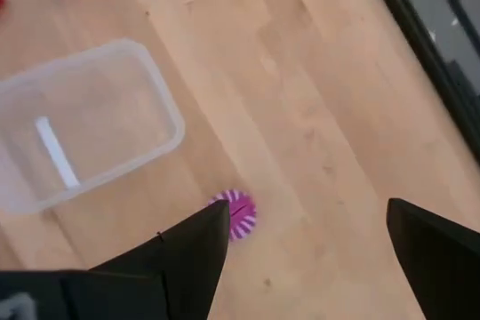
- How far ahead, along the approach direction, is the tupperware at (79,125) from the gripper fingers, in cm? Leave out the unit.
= 21.3
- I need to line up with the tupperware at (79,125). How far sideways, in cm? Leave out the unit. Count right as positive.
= -23.2
